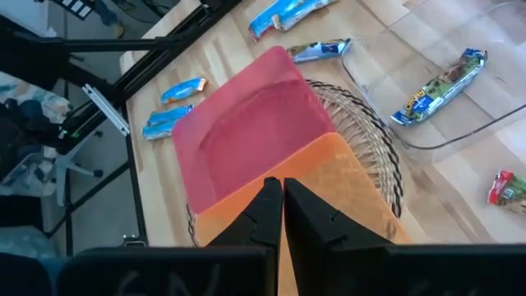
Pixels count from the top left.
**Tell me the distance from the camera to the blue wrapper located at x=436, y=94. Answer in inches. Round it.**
14 inches

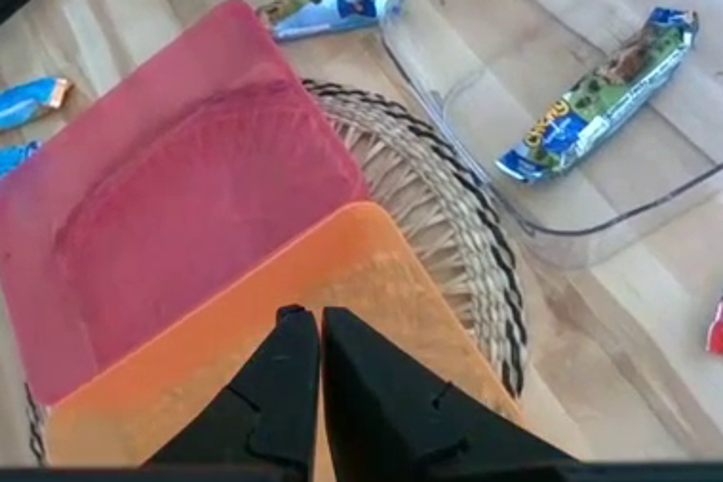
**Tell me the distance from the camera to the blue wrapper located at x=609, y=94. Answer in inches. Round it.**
14 inches

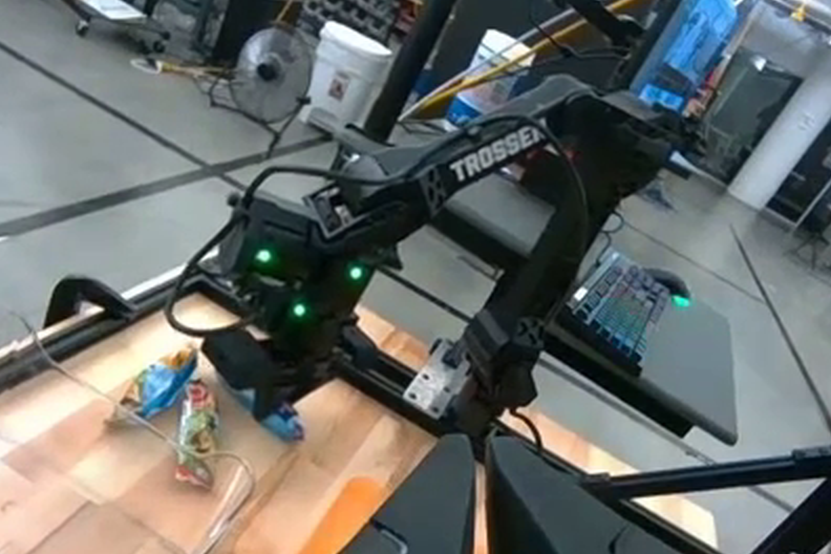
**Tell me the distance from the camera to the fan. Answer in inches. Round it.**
147 inches

